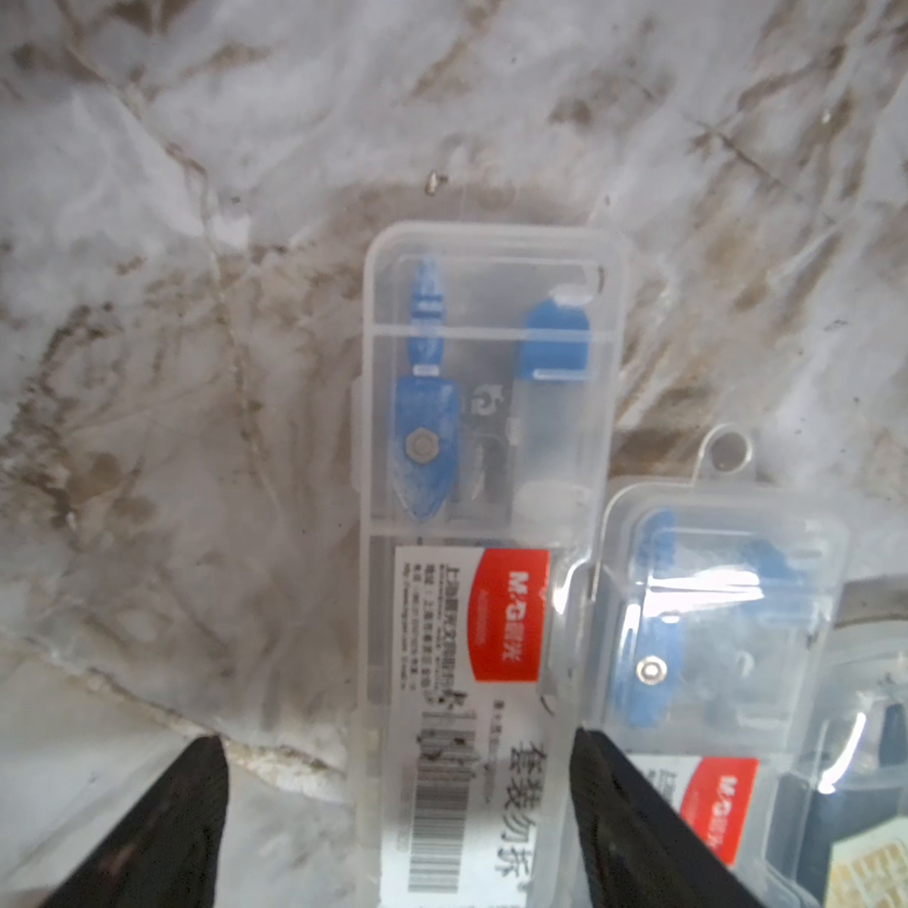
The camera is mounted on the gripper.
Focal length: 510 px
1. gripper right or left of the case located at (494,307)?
left
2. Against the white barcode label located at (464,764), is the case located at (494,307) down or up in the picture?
up
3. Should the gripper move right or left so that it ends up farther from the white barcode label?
left
